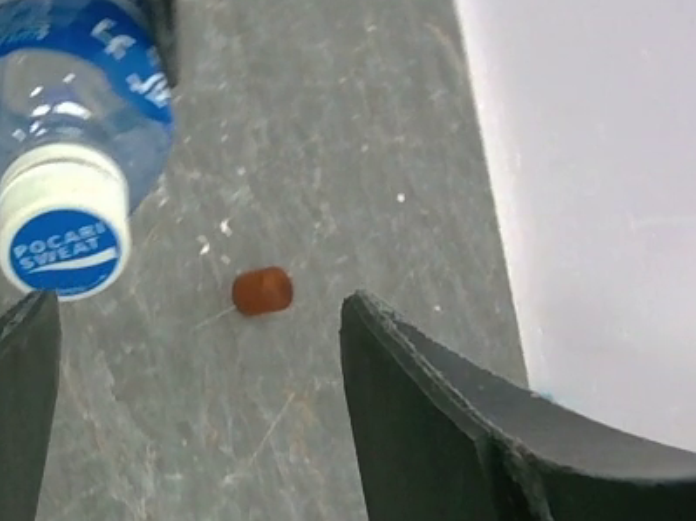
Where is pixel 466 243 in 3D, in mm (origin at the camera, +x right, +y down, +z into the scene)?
(103, -17, 716)

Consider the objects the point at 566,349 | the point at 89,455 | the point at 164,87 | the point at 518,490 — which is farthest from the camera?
the point at 566,349

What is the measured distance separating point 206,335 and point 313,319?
9.8cm

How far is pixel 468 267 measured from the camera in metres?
0.711

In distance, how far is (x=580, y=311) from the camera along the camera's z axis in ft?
2.466

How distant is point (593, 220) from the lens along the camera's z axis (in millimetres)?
742

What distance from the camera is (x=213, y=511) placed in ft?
1.469

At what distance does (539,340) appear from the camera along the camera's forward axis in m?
0.766

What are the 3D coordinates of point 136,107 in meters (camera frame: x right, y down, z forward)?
(-0.055, -0.040, 0.191)

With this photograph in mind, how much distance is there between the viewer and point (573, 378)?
2.474 feet

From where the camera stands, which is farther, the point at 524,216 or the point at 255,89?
the point at 524,216

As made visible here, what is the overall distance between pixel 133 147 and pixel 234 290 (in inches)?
12.07

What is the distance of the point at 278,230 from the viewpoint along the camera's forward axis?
537mm

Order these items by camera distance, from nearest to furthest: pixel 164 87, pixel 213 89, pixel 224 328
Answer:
pixel 164 87
pixel 224 328
pixel 213 89

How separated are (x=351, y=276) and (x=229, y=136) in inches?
5.73

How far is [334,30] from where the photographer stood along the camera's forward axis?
0.636 m

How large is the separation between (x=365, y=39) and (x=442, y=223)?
177mm

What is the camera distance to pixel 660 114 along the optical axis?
70.7 cm

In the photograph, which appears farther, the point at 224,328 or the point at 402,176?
the point at 402,176

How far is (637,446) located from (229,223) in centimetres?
43.3

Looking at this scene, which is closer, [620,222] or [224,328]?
[224,328]

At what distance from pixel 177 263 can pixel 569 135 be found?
44.7 cm

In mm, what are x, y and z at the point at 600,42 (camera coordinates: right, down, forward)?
(229, -203, 740)
